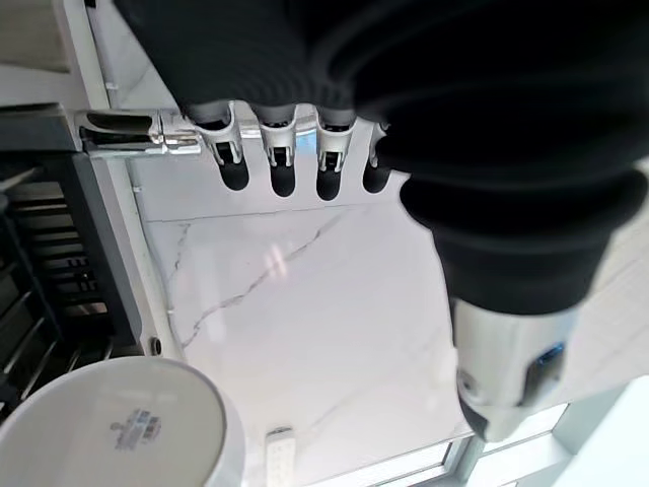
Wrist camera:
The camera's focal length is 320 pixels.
Q: At what distance from the camera does point (229, 466) appear, in metres?
A: 0.211 m
Q: depth from camera for point (481, 85)
I need it in metres.
A: 0.052 m
Q: What distance is point (280, 120) from the camera at, in metres?
A: 0.137 m
Q: Is point (558, 274) in excess of 0.03 m from the lens? Yes or no?
A: yes
